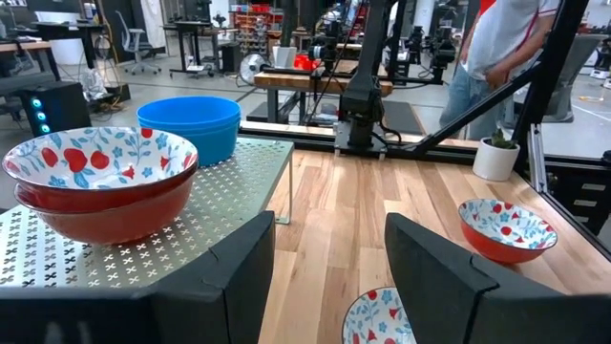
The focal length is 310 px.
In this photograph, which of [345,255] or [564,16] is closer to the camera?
[345,255]

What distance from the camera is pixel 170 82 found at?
5099 millimetres

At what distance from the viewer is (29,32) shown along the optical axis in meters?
3.658

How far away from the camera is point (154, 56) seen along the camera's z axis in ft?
17.511

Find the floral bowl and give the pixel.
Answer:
(100,182)

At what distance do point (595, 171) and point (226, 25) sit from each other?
204.71 inches

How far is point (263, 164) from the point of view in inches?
14.92

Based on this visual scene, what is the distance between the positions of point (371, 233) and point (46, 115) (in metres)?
3.935

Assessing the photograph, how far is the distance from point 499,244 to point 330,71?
167.4 cm

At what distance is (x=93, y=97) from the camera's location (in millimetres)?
3921

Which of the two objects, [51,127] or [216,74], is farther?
[216,74]

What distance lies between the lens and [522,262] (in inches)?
16.06

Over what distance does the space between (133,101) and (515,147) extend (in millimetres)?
4732

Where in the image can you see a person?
(496, 57)

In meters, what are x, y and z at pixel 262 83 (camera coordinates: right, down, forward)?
(-0.281, -0.564, 1.914)

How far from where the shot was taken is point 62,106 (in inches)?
127.09

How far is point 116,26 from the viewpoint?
4.846 metres

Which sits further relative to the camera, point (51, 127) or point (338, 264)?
point (51, 127)

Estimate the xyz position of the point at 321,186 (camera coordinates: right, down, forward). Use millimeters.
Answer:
(28, 24, 618)
